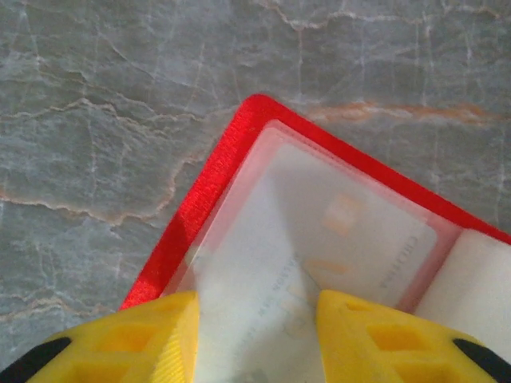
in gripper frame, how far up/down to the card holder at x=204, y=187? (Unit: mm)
up: 30
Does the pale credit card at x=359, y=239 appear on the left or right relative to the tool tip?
right
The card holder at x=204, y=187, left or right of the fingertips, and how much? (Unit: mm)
left: 17
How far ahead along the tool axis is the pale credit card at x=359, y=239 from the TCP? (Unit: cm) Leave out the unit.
0.6
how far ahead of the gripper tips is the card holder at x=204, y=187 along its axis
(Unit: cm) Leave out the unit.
1.9
